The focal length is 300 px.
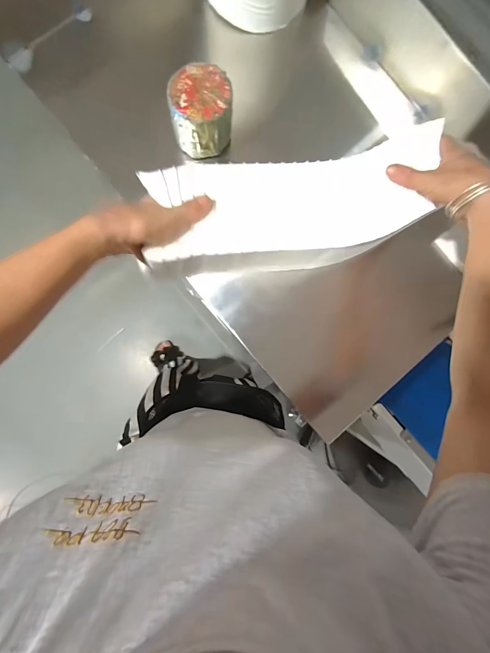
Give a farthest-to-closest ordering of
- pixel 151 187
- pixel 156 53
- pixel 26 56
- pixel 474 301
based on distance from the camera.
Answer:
pixel 156 53 → pixel 26 56 → pixel 151 187 → pixel 474 301

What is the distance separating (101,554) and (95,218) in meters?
0.276

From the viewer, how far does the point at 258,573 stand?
179 mm

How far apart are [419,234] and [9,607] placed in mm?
652

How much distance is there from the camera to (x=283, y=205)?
15.40 inches

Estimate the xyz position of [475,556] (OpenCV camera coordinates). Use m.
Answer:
(0.147, 0.147, 0.192)

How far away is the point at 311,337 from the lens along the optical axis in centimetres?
65.9

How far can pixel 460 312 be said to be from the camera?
34.5 centimetres

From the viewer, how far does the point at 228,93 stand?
418 millimetres

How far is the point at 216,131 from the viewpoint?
17.41 inches

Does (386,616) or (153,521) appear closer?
(386,616)

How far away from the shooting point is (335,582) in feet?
0.579

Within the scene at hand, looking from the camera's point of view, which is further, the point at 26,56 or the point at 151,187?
the point at 26,56

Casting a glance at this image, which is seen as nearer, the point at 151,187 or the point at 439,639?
the point at 439,639

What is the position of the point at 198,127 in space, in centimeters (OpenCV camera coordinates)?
(-6.5, -27.9, 42.3)

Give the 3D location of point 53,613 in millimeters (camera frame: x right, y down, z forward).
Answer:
(-94, 142, 149)

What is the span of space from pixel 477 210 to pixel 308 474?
33.4cm

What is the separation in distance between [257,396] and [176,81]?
18.88 inches

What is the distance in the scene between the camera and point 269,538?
0.203 meters

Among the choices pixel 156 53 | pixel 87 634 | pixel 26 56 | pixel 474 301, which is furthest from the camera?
pixel 156 53

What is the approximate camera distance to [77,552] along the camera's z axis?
0.179 metres

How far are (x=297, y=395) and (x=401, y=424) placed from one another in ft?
0.671

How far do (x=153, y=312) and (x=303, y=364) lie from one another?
994mm
